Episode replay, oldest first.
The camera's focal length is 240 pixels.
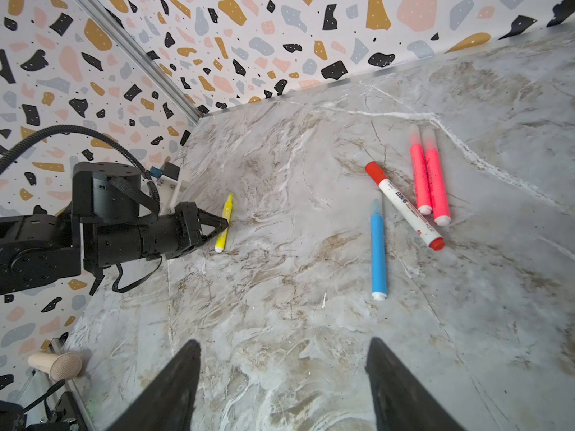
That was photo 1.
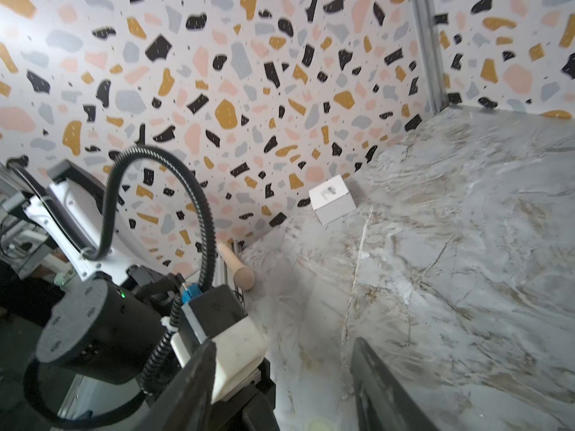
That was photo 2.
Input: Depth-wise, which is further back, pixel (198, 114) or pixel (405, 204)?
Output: Between pixel (198, 114) and pixel (405, 204), the more distant from the lens is pixel (198, 114).
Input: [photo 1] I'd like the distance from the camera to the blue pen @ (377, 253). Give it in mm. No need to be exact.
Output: The blue pen @ (377, 253) has a depth from the camera of 288 mm.
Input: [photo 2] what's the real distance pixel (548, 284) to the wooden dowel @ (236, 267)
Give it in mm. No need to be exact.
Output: A string stretched from pixel (548, 284) to the wooden dowel @ (236, 267) would measure 529 mm.
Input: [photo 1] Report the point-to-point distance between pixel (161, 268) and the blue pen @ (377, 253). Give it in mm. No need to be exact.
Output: The estimated distance from the blue pen @ (377, 253) to pixel (161, 268) is 446 mm.
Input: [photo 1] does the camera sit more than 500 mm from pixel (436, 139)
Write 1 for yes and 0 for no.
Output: 0
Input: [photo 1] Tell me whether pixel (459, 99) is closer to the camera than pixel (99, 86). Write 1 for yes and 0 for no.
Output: 1
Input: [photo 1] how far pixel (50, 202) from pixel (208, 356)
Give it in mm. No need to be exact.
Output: The straight-line distance between pixel (50, 202) and pixel (208, 356) is 575 mm.
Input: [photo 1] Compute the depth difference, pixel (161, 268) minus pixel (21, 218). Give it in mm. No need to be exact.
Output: Compared with pixel (21, 218), pixel (161, 268) is farther from the lens by 234 mm.
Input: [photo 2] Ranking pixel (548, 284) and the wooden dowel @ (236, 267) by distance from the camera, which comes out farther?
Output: Of the pair pixel (548, 284) and the wooden dowel @ (236, 267), the one farther out is the wooden dowel @ (236, 267).
